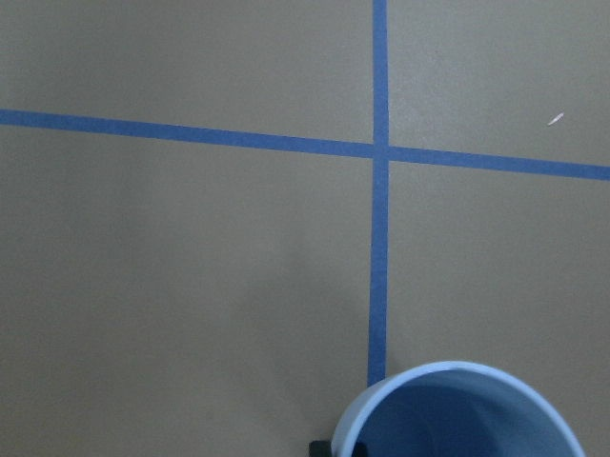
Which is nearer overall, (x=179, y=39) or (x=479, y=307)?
(x=479, y=307)

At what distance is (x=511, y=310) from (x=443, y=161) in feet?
0.329

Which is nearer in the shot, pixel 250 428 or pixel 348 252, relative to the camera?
pixel 250 428

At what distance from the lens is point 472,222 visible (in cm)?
27.5

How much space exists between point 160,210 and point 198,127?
0.058m

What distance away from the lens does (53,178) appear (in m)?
0.259

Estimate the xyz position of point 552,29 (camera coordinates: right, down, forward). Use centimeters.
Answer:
(17.9, -14.7, 32.1)

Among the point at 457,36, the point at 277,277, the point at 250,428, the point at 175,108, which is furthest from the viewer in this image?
the point at 457,36

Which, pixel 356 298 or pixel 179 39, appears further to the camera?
pixel 179 39

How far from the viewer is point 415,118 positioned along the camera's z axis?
0.291m

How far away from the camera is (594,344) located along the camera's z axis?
26.1cm

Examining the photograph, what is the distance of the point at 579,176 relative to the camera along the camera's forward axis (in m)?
0.290

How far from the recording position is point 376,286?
0.849 feet

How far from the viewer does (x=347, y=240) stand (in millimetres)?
265

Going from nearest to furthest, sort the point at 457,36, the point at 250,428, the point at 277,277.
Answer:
1. the point at 250,428
2. the point at 277,277
3. the point at 457,36

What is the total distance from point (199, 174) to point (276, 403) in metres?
0.139

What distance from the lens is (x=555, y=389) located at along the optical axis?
0.252 meters

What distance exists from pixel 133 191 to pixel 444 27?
9.40 inches

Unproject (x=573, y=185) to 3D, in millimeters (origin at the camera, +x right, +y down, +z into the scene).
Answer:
(174, -30, 288)

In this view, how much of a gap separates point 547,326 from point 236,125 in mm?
223

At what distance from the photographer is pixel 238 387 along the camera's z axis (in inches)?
9.35

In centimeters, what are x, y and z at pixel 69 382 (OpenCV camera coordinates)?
(-12.3, 7.9, 23.1)

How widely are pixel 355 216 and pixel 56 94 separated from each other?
0.200 metres
